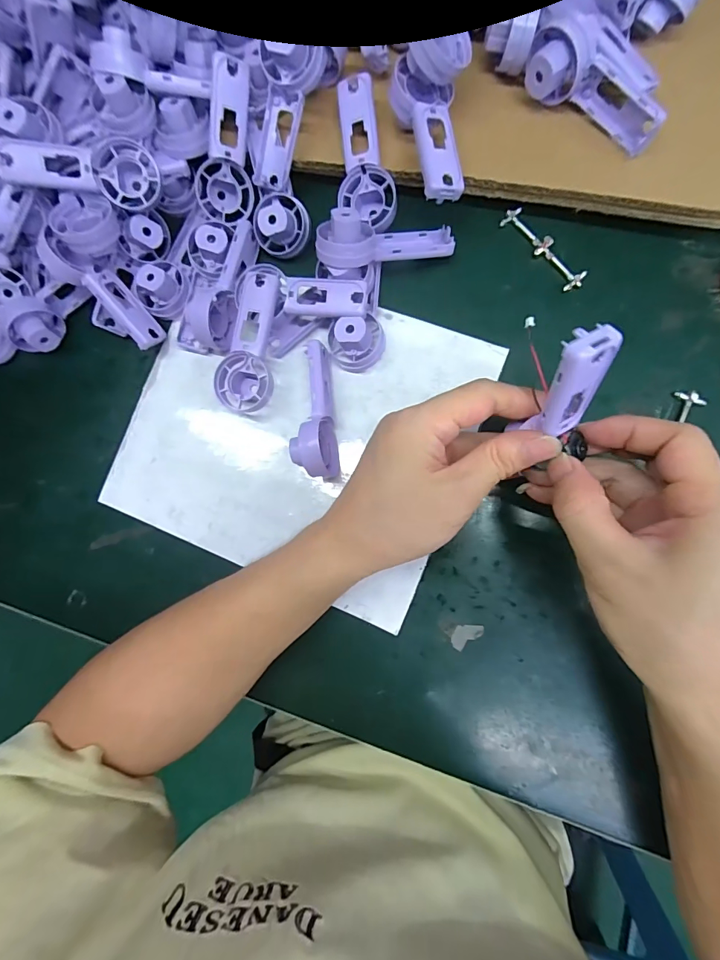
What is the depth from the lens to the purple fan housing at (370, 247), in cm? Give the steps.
Edge pixels: (316, 239), (454, 239)
Real span across the view ≈ 9.4 cm
Span in the image = 454 − 316 = 138 px
Focal length ≈ 420 px
Depth = focal length × real span ÷ span in the image = 420 × 9.4 ÷ 138 = 28.6 cm
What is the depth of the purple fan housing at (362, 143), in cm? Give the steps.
Edge pixels: (367, 72), (367, 222)
Real span across the view ≈ 10.4 cm
Span in the image = 222 − 72 = 150 px
Depth = focal length × real span ÷ span in the image = 420 × 10.4 ÷ 150 = 29.1 cm
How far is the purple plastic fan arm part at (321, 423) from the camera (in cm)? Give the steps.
Edge pixels: (312, 340), (325, 482)
Real span across the view ≈ 9.8 cm
Span in the image = √((325 − 312)² + (482 − 340)²) = 143 px
Depth = focal length × real span ÷ span in the image = 420 × 9.8 ÷ 143 = 28.8 cm
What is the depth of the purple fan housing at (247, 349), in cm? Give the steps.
Edge pixels: (253, 268), (240, 414)
Real span across the view ≈ 10.3 cm
Span in the image = √((253 − 240)² + (414 − 268)²) = 147 px
Depth = focal length × real span ÷ span in the image = 420 × 10.3 ÷ 147 = 29.4 cm
